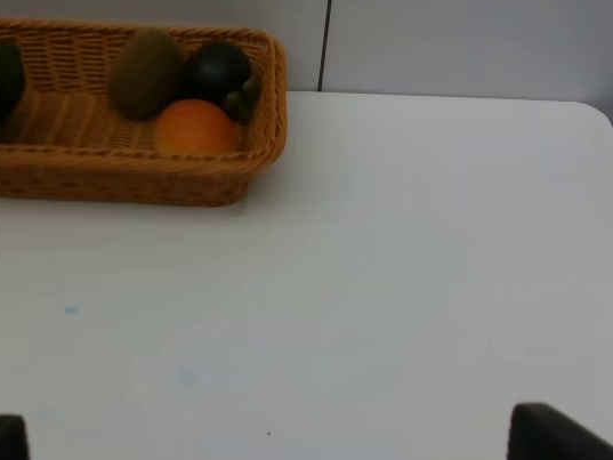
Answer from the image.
Against the kiwi at [145, 73], is the orange basket at [91, 159] down or up in the picture?
down
Suppose the fingers open to 26 millimetres. Is the kiwi at [145, 73] narrow enough to slip between them? Write 1 for yes and 0 for no.
0
Does the kiwi at [145, 73] have to move left or right to be centred horizontally in the picture?
right
For the orange basket at [91, 159] to end up horizontally centred in the image, which way sideways does it need to move?
right
